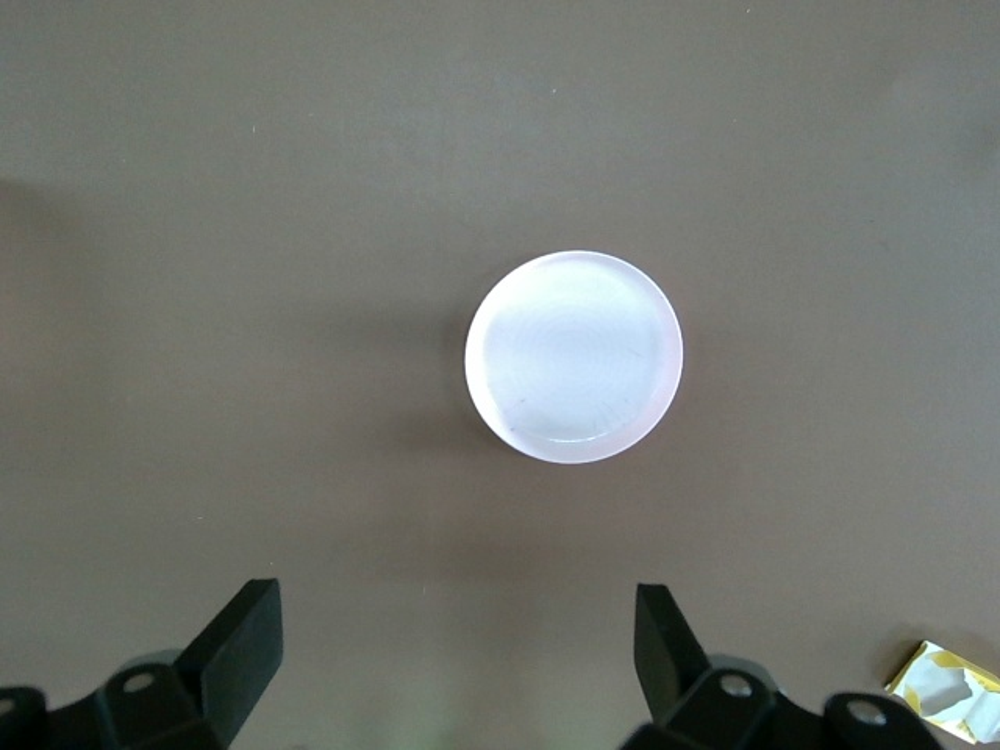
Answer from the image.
Determine the physical width of the white plate.
(A) 26.4 cm (B) 18.5 cm (C) 37.5 cm
Answer:
B
